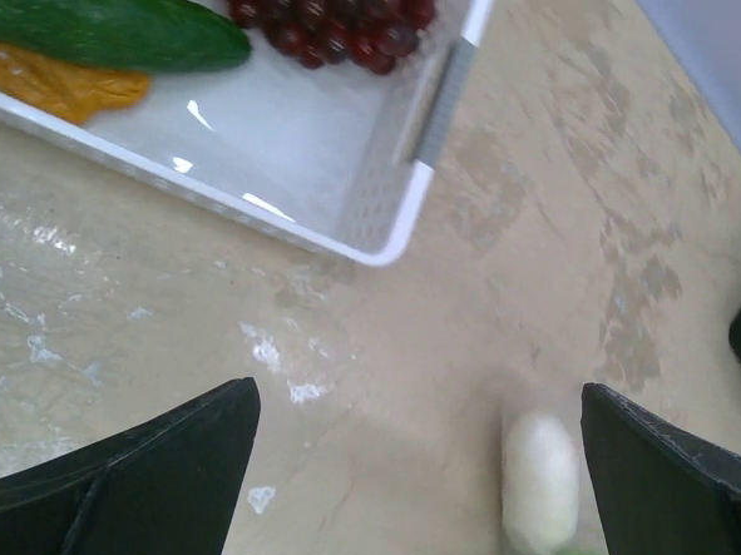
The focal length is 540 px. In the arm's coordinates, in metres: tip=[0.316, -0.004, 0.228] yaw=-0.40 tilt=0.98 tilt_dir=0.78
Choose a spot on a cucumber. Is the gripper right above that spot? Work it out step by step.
Cucumber: pixel (154, 36)
Where the gripper would land: (256, 353)
Gap right in the picture: about -0.064 m
Gap up in the picture: about 0.156 m
Picture right, in the arm's axes = (cos(yaw), sin(yaw)) = (cos(-0.40), sin(-0.40)) = (0.921, -0.389)
Picture up, in the arm's axes = (-sin(yaw), cos(yaw)) = (0.389, 0.921)
Move = gap right * picture right + gap up * picture up = -0.064 * (0.921, -0.389) + 0.156 * (0.389, 0.921) = (0.002, 0.169) m
Goal = tip + move = (0.316, -0.004) + (0.002, 0.169) = (0.318, 0.165) m
Length of the move = sqrt(0.002^2 + 0.169^2) = 0.169 m
Lined up (within 0.02 m)? 0.169 >= 0.02, so no
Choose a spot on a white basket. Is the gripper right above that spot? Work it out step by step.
White basket: pixel (299, 149)
Where the gripper would land: (256, 353)
Gap right in the picture: about 0.022 m
Gap up in the picture: about 0.129 m
Picture right, in the arm's axes = (cos(yaw), sin(yaw)) = (cos(-0.40), sin(-0.40)) = (0.921, -0.389)
Picture up, in the arm's axes = (-sin(yaw), cos(yaw)) = (0.389, 0.921)
Move = gap right * picture right + gap up * picture up = 0.022 * (0.921, -0.389) + 0.129 * (0.389, 0.921) = (0.070, 0.110) m
Goal = tip + move = (0.316, -0.004) + (0.070, 0.110) = (0.386, 0.106) m
Length of the move = sqrt(0.070^2 + 0.110^2) = 0.130 m
Lined up (within 0.02 m)? 0.130 >= 0.02, so no
